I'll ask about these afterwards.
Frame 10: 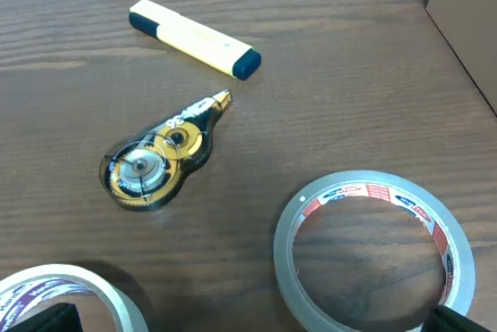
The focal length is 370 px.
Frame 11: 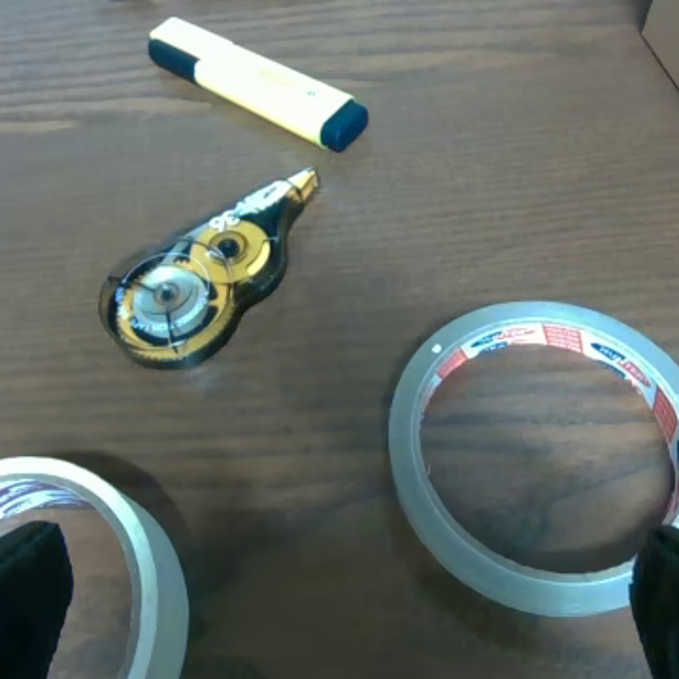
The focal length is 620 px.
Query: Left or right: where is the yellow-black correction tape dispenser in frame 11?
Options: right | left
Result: left
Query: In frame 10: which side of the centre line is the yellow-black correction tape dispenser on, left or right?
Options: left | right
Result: left
